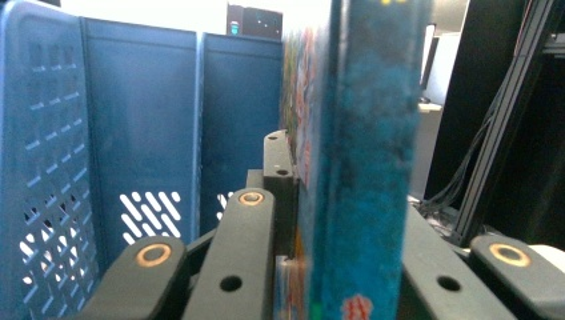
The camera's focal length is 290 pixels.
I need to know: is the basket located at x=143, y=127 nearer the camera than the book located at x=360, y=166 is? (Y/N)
N
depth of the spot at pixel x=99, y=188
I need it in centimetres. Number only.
23.3
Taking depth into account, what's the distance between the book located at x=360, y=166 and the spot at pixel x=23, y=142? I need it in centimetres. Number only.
16.7
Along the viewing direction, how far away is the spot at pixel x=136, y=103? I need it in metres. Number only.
0.221
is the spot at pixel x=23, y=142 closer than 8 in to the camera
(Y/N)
Y
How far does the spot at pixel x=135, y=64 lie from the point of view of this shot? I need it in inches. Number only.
8.4
